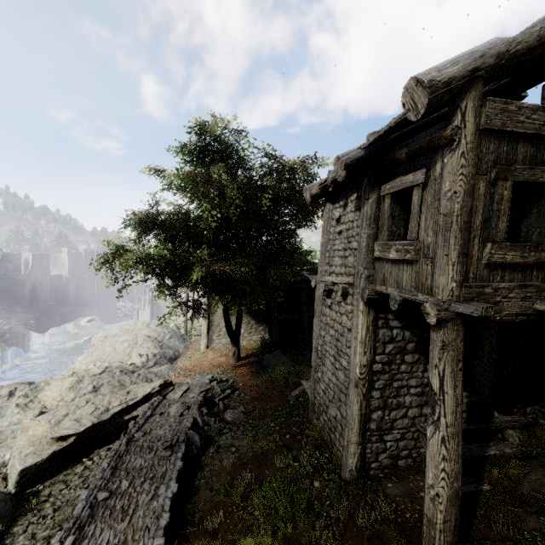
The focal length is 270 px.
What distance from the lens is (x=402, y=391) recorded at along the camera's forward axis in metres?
6.35

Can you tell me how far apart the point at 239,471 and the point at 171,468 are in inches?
69.4

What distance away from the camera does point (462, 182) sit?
155 inches

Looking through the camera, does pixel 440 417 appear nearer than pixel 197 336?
Yes

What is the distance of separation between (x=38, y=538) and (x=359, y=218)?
10.2 metres

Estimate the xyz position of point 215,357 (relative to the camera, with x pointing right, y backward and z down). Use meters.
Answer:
(-3.90, -18.78, 5.84)

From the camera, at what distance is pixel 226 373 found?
1540cm

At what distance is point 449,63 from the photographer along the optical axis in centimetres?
377

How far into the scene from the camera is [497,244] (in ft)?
13.3

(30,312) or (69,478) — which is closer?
(69,478)

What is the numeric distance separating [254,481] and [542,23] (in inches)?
398

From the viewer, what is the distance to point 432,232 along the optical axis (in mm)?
4418

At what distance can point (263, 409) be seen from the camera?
1005cm

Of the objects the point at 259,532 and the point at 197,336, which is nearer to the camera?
the point at 259,532

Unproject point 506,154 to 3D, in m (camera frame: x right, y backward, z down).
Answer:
(3.49, -4.07, -1.76)

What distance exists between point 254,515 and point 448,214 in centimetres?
686

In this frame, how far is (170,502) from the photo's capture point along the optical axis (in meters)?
6.07

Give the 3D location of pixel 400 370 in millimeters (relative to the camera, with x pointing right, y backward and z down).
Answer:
(2989, -6355, 2294)

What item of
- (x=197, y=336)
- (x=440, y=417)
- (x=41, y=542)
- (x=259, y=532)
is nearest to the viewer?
(x=440, y=417)

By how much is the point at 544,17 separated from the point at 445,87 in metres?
2.06

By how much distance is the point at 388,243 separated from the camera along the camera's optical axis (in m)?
5.44

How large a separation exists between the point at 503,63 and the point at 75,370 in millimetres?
21366

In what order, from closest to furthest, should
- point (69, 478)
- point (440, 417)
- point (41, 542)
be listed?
point (440, 417) < point (41, 542) < point (69, 478)
